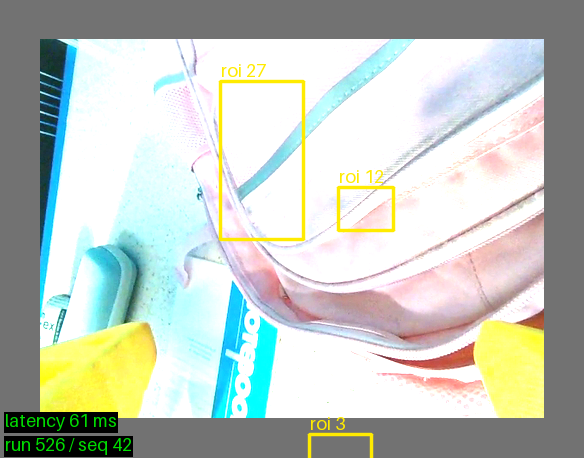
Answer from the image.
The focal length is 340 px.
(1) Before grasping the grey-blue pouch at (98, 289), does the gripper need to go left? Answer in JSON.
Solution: {"answer": true}
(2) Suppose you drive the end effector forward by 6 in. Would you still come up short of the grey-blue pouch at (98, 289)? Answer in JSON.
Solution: {"answer": true}
